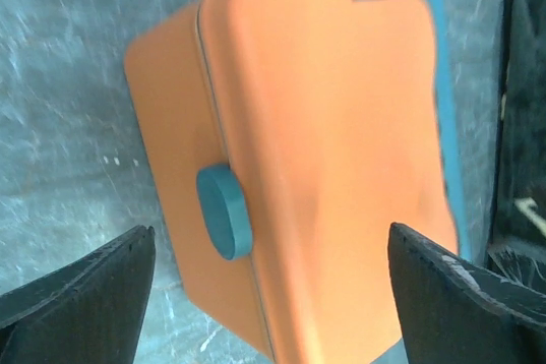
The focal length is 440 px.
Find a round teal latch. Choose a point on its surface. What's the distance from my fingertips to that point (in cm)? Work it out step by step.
Where the fingertips would meet: at (269, 235), depth: about 14.9 cm
Round teal latch: at (225, 217), depth: about 20.5 cm
Ahead = object depth - fingertip depth = 20.5 - 14.9 = 5.6 cm
Right of the fingertips: about -2.1 cm
Down from the fingertips: about -0.2 cm
Total distance = sqrt(ahead^2 + right^2 + down^2) = sqrt(5.6^2 + (-2.1)^2 + (-0.2)^2) = 6.0 cm
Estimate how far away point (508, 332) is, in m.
0.07
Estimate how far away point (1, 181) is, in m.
0.26
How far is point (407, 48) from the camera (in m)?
0.24
